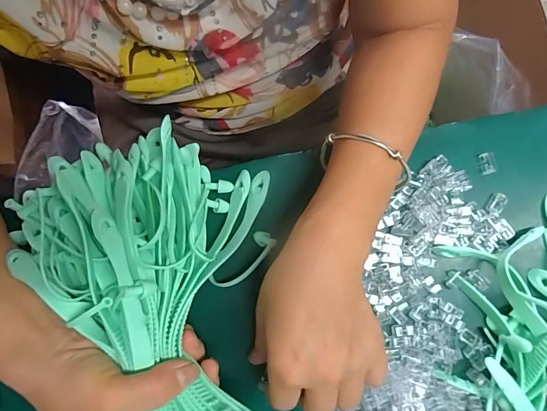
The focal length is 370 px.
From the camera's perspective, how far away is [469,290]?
0.30 m

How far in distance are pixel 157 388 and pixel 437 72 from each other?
0.29 m

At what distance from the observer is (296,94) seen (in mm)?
415

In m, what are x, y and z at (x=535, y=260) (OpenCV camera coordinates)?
(0.217, 0.044, 0.304)

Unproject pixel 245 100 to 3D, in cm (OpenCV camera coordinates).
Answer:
(-3.0, -11.5, 39.8)

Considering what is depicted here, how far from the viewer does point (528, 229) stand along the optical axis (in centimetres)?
29.7

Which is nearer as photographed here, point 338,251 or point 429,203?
point 338,251

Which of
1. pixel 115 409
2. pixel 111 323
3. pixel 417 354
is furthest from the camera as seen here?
pixel 417 354

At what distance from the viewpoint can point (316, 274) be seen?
228 millimetres

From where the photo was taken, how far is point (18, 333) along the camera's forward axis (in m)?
0.25

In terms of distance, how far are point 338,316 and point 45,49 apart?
267 mm

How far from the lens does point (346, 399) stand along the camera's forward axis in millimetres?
246

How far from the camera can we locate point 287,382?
22.2cm

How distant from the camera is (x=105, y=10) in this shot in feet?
0.77

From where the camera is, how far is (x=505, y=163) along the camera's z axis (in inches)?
12.29

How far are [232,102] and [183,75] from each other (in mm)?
89

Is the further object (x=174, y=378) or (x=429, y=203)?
(x=429, y=203)

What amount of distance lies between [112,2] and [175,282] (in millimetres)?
192

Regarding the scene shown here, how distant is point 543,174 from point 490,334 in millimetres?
142

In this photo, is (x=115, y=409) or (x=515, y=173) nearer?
(x=115, y=409)

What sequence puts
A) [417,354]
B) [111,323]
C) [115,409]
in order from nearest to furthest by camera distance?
[115,409] → [111,323] → [417,354]

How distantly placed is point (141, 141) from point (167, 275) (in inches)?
4.05

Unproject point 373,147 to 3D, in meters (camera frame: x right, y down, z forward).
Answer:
(0.068, -0.040, 0.248)
